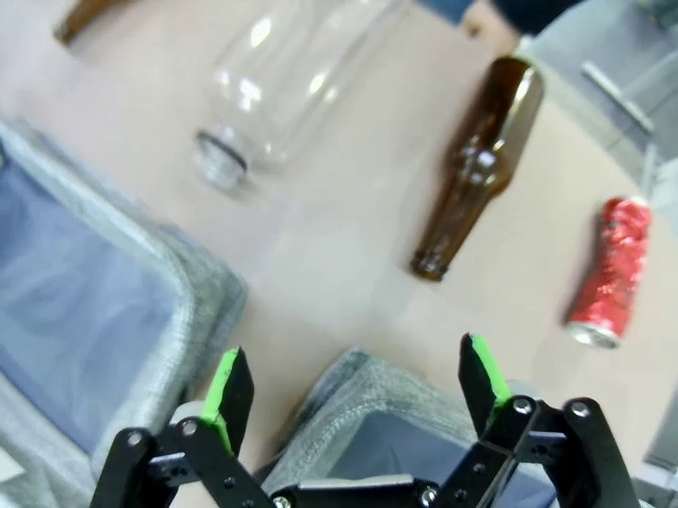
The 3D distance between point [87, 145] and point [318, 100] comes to 7.7 inches.
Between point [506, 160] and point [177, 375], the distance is 9.6 inches.
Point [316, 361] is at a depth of 10.5 inches.
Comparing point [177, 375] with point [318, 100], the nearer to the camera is point [177, 375].
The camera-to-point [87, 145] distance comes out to 10.3 inches.
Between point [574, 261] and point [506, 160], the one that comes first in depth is point [506, 160].
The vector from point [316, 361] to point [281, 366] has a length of 1.0 inches.
